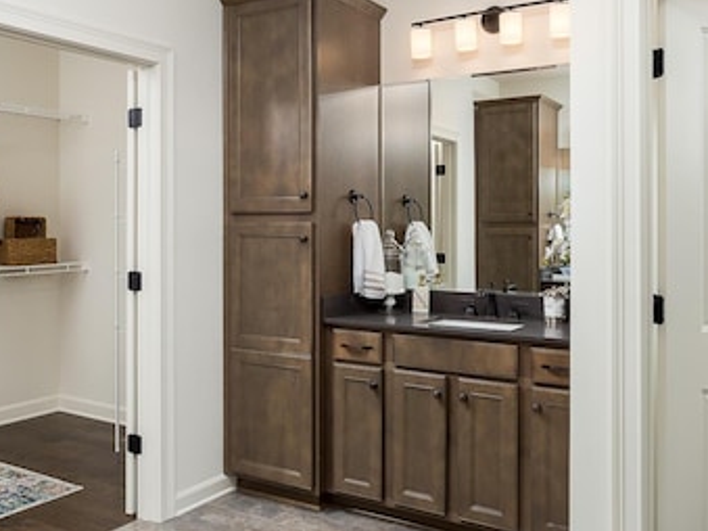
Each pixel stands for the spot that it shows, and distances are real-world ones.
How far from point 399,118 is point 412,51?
1.17 feet

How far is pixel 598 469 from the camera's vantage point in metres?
2.26

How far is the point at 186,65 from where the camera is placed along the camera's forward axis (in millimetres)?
3510

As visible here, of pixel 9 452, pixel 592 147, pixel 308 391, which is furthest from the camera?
pixel 9 452

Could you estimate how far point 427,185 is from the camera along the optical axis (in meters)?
3.83

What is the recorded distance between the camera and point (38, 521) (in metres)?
3.36

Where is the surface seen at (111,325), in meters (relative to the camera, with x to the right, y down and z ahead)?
(-1.66, 0.40, 5.09)

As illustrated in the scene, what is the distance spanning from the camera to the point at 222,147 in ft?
12.2

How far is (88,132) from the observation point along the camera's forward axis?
5135 mm

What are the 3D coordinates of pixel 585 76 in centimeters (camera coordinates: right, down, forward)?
(70, -57, 222)

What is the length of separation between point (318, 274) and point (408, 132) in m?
0.96

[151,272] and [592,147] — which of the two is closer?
[592,147]

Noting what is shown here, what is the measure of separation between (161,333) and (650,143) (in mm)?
2250

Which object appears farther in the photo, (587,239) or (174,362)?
(174,362)

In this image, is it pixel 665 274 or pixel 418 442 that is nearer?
pixel 665 274

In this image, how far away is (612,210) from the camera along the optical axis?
2.18 meters

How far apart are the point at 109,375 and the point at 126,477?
5.28 feet

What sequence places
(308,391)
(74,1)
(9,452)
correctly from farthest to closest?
(9,452), (308,391), (74,1)

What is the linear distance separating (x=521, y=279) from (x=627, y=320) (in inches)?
54.3

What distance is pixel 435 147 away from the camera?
381cm

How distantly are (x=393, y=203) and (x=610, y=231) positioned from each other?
1.81 m

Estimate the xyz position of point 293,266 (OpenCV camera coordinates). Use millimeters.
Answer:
(-289, 2, 3539)

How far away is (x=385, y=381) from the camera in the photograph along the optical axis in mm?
3371
